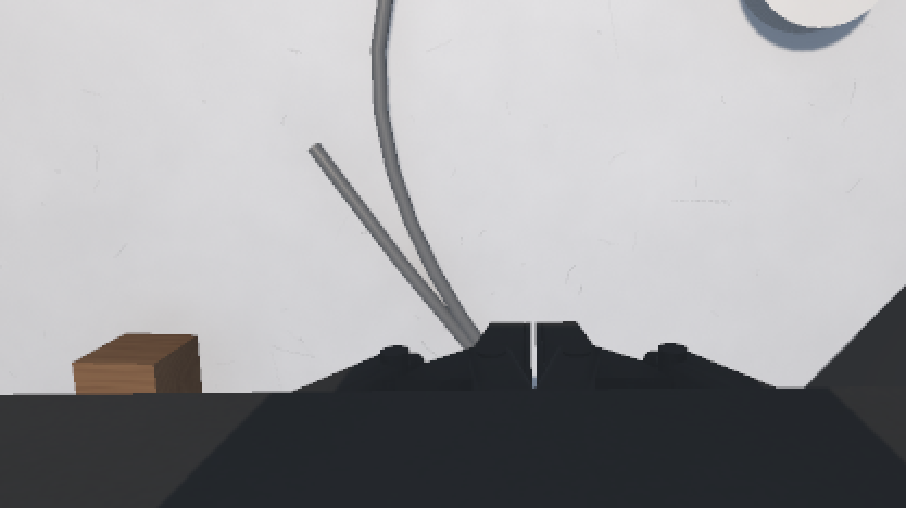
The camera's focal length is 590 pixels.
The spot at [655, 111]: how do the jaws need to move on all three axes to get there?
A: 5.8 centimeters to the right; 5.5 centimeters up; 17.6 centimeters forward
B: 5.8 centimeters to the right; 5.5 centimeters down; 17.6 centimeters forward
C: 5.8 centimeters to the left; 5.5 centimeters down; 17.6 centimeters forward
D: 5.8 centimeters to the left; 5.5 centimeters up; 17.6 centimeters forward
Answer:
A
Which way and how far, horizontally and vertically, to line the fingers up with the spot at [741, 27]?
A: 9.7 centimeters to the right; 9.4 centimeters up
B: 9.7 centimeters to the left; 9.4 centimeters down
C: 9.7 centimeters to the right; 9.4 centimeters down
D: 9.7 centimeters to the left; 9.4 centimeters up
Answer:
A
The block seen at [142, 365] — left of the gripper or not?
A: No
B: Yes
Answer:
B
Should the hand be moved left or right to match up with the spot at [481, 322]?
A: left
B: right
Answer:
A
